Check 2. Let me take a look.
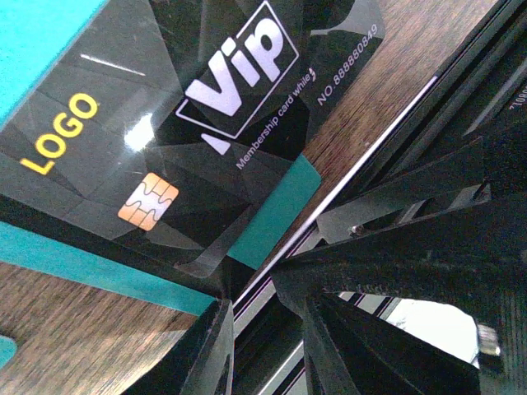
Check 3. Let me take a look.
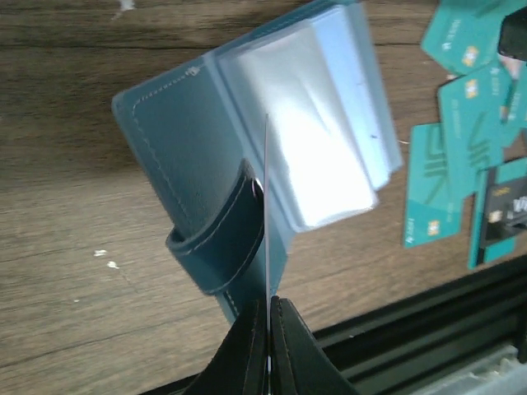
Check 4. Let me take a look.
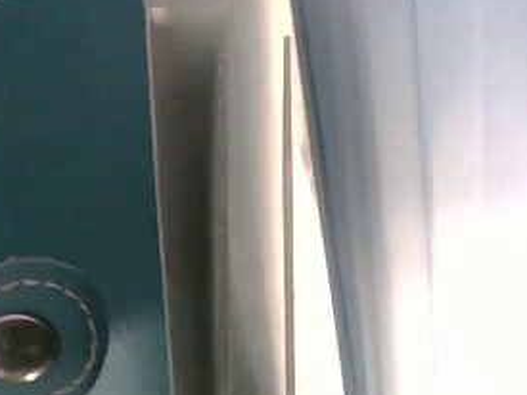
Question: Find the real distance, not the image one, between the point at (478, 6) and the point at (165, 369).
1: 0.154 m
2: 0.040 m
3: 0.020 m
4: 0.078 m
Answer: 4

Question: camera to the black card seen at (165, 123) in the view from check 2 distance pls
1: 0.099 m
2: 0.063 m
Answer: 2

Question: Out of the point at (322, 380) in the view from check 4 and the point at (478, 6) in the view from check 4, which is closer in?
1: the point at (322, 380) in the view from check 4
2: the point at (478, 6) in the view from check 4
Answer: 2

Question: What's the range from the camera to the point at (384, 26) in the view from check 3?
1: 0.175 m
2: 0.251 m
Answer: 1

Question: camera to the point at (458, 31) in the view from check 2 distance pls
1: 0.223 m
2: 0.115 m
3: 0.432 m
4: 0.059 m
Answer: 2

